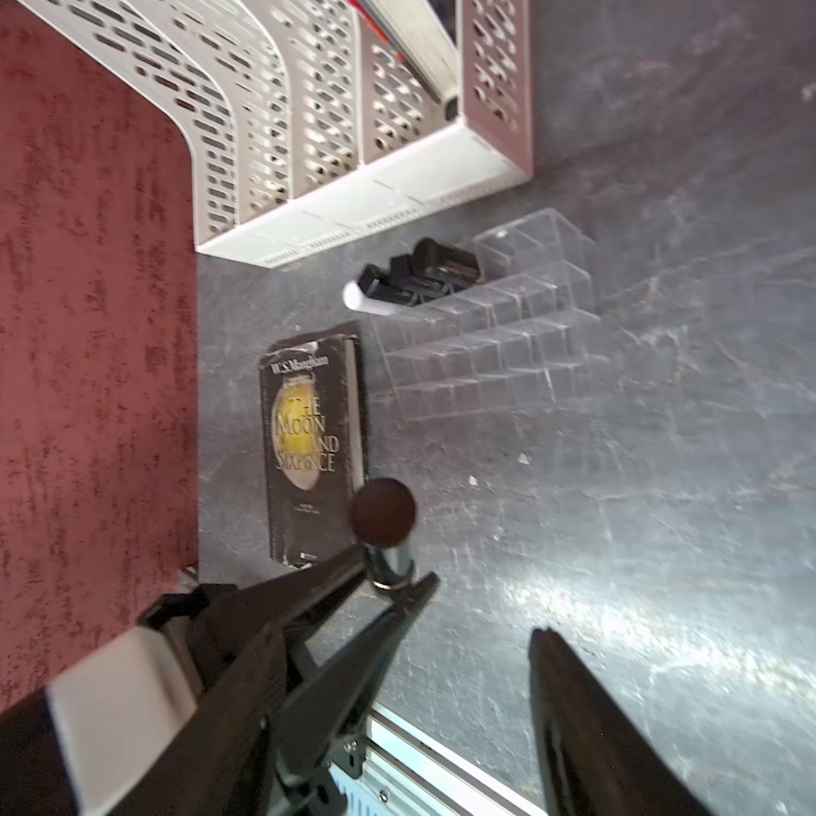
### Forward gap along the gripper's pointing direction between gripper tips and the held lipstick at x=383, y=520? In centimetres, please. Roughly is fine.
4 centimetres

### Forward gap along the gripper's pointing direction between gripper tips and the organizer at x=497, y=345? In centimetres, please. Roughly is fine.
26 centimetres

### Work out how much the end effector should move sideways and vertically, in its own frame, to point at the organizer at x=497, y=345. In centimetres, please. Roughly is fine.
7 centimetres to the right, 3 centimetres down

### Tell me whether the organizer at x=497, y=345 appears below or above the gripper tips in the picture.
above

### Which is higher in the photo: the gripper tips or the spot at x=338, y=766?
the gripper tips

